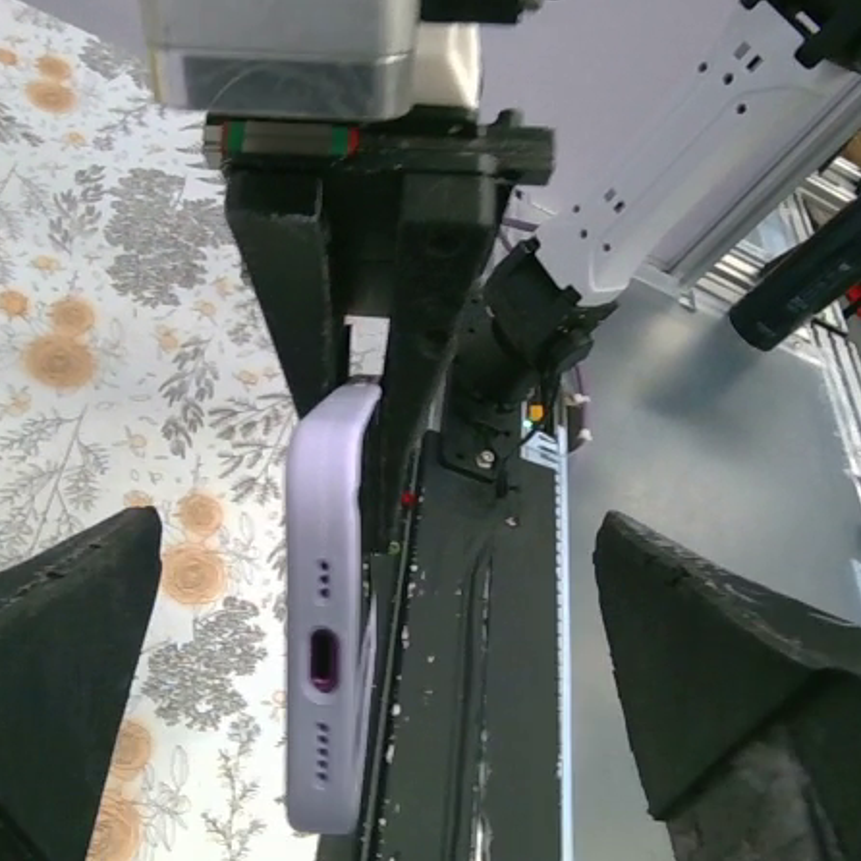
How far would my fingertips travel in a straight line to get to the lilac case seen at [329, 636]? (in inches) 1.2 in
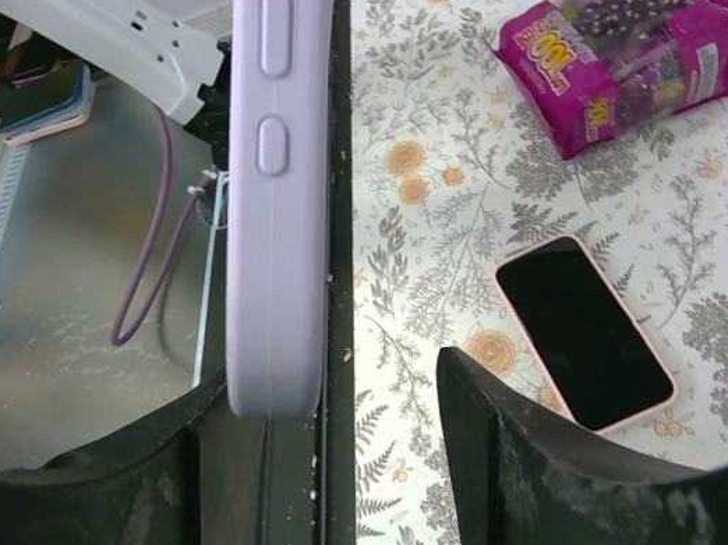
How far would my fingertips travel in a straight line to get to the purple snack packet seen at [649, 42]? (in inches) 15.4 in
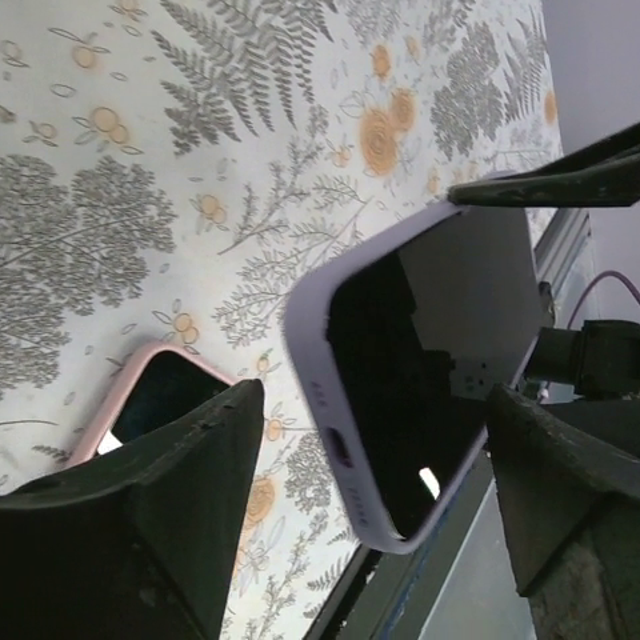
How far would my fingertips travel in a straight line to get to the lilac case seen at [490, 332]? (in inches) 2.1 in
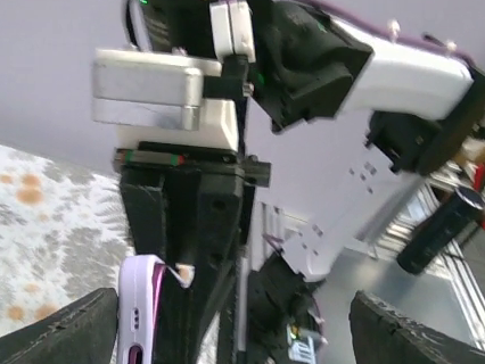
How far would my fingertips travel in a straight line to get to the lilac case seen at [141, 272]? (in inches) 1.2 in
